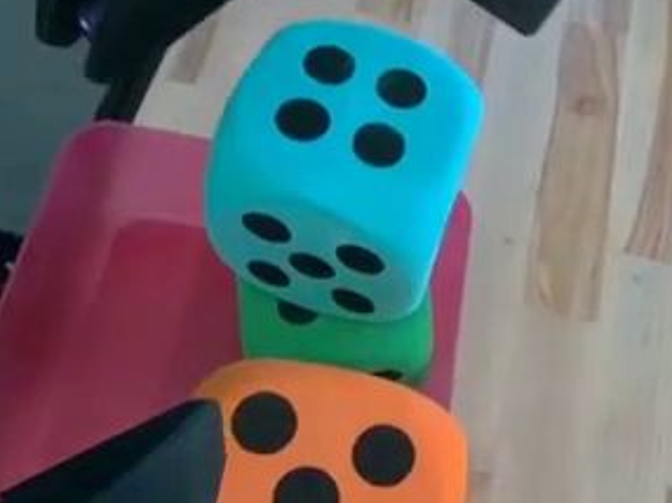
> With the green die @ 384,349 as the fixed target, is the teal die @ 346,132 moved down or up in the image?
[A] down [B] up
A
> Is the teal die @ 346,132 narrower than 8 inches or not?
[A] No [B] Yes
B
